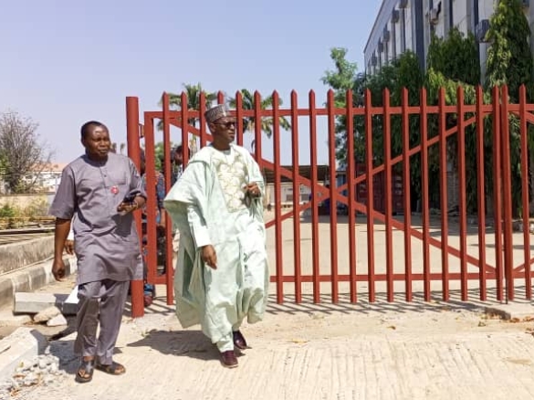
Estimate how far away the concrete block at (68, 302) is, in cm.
592.8
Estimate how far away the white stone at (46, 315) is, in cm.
641.0
